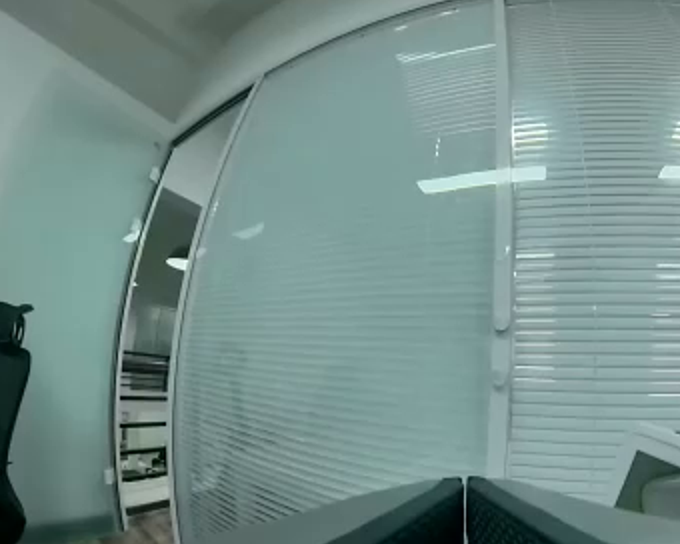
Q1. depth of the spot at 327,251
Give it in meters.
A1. 0.793 m

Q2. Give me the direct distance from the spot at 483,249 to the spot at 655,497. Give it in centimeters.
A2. 52.5 cm

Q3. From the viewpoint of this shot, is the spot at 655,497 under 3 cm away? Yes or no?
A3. no

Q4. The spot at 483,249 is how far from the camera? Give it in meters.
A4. 0.547 m

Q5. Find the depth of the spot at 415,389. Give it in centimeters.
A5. 54.6 cm

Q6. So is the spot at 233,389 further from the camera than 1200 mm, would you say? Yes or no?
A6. no

